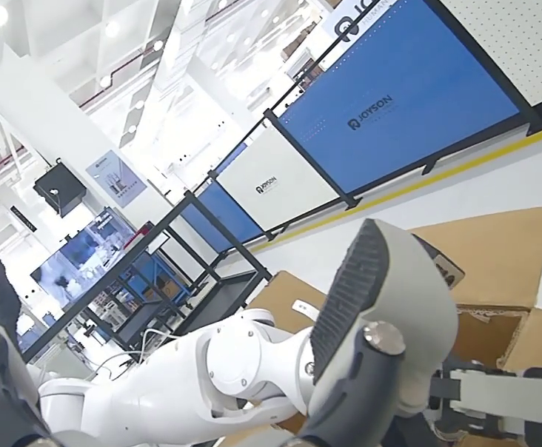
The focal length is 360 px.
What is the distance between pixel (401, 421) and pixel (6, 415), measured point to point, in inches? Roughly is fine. Estimated: 3 in.
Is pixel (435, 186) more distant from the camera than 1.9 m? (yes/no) yes
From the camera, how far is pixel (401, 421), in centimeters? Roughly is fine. It's 9 cm away.
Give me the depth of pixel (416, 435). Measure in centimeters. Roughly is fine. The camera is 8 cm from pixel (416, 435).
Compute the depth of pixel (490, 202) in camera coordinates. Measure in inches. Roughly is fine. Roughly 81 in.
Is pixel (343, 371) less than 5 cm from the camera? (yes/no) no
